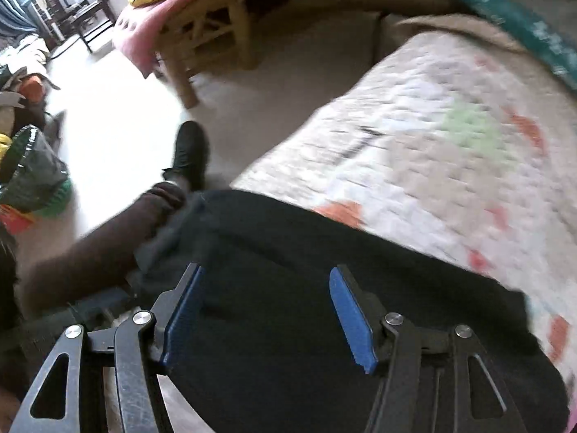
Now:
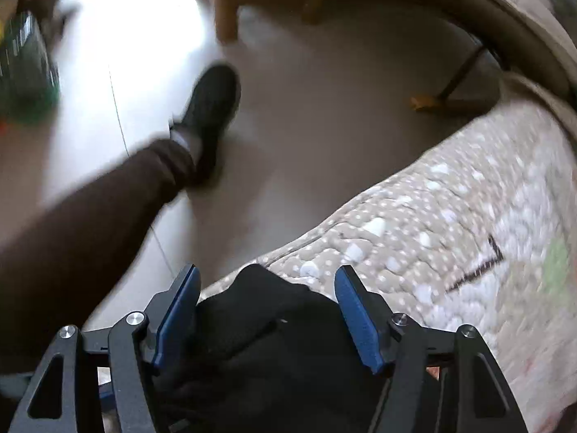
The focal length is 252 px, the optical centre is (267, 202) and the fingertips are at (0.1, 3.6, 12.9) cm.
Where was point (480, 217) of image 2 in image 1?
[352, 121]
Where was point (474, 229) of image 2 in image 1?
[346, 129]
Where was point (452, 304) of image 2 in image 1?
[334, 173]
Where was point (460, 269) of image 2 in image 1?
[336, 153]
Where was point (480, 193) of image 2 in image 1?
[351, 109]
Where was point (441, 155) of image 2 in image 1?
[328, 105]
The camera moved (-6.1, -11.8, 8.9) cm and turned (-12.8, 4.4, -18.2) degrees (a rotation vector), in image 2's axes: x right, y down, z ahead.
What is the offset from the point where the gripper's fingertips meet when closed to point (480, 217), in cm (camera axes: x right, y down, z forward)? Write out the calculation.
Match in image 1: (352, 121)
Lens distortion: too large to triangulate
Depth by eye ≈ 13.7 cm
Right of the camera ≈ 15.8 cm
Down from the camera ≈ 1.1 cm
From the fingertips = (right, down, depth) - fingertips = (15.8, 1.1, 13.7) - (0.1, 3.6, 12.9) = (15.7, -2.5, 0.8) cm
Between the fingers? no
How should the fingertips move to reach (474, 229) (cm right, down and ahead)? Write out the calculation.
Match in image 1: (346, 129)
Lens distortion: too large to triangulate
Depth by eye ≈ 13.4 cm
Right of the camera ≈ 14.7 cm
Down from the camera ≈ 1.9 cm
From the fingertips = (right, down, depth) - fingertips = (14.7, 1.9, 13.4) - (0.1, 3.6, 12.9) = (14.6, -1.7, 0.5) cm
Between the fingers? no
